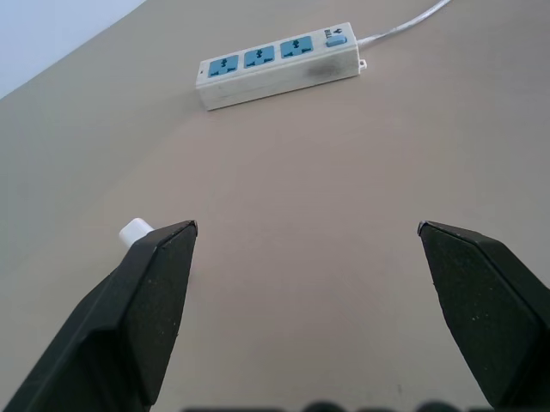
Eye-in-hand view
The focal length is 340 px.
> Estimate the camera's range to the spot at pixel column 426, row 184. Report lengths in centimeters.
24.3 centimeters.
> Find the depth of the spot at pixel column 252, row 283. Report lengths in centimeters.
23.0 centimeters.
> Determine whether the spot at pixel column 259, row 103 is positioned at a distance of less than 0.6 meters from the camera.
Yes.
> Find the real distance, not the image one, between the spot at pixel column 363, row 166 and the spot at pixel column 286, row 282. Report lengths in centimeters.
11.2 centimeters.
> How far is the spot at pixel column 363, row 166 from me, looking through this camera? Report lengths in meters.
0.268 meters.
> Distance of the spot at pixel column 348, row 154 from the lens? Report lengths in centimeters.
28.0 centimeters.
